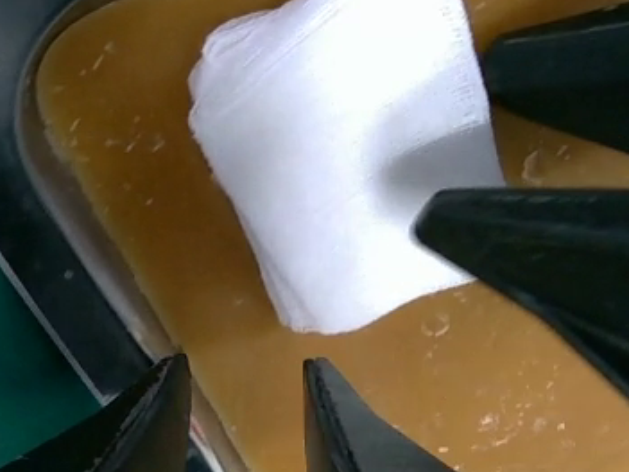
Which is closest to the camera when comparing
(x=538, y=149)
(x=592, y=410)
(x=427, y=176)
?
(x=427, y=176)

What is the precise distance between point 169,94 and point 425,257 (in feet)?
0.202

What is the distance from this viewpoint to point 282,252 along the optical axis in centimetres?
13.9

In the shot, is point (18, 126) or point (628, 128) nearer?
point (18, 126)

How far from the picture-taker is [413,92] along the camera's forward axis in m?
0.125

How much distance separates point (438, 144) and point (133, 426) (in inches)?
2.92

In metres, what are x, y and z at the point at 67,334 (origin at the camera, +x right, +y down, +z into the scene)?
(-0.048, 0.019, 0.132)

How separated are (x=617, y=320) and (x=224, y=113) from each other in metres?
0.071

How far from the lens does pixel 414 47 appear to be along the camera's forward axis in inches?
4.77

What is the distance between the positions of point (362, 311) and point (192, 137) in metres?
0.053

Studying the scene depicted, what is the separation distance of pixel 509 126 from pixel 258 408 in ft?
0.289

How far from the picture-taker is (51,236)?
0.122m

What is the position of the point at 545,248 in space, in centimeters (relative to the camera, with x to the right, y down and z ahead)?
(3.4, 0.2, 10.8)

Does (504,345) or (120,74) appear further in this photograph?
(504,345)

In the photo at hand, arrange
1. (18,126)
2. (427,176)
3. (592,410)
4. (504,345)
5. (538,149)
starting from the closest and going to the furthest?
(18,126) < (427,176) < (538,149) < (504,345) < (592,410)

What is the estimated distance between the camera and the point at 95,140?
0.125 meters

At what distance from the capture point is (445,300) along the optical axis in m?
0.177

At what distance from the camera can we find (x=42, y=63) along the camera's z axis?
0.114 meters

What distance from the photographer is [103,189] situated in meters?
0.129

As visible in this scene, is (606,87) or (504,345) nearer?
(606,87)

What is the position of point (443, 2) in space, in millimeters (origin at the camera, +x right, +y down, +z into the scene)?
(21, -38, 120)

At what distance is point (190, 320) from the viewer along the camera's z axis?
152 millimetres
